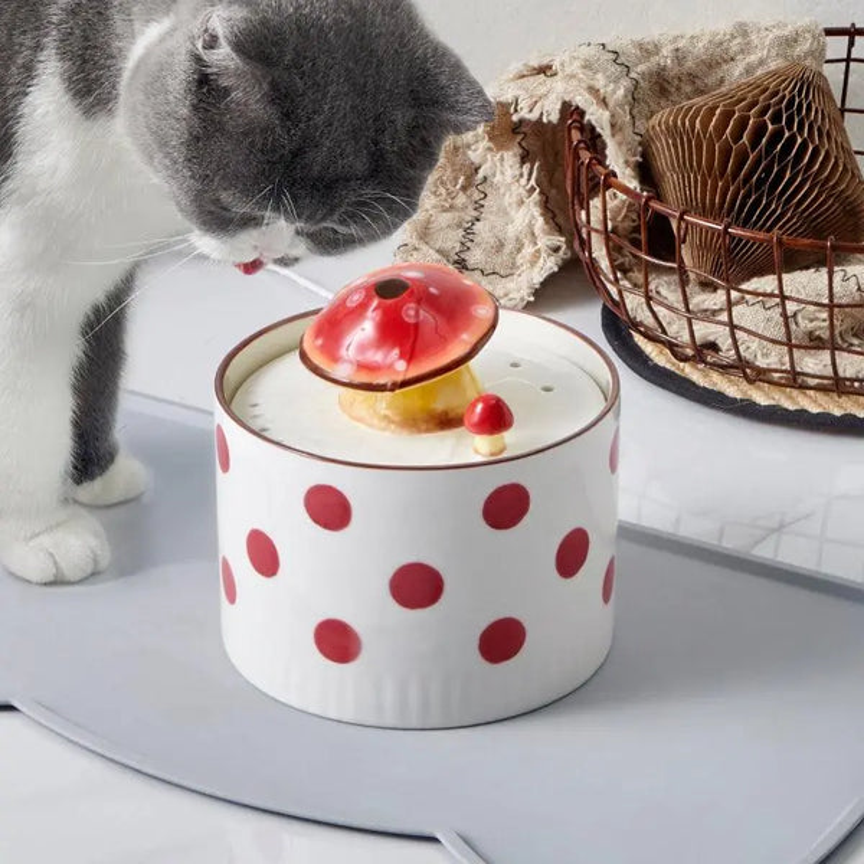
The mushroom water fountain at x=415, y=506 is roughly 16.1 cm across.
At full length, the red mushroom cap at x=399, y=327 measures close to 8.2 cm.
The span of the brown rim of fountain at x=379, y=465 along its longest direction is 16.4 cm.
